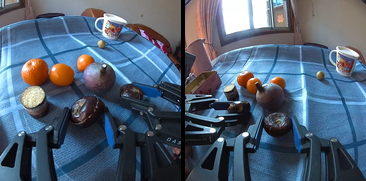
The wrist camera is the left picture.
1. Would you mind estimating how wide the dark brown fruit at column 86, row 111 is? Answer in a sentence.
The dark brown fruit at column 86, row 111 measures 1.6 inches across.
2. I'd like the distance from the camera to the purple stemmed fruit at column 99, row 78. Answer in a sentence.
The purple stemmed fruit at column 99, row 78 has a depth from the camera of 5.1 inches.
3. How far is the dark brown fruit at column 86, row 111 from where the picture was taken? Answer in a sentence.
The distance from the camera to the dark brown fruit at column 86, row 111 is 3.8 inches.
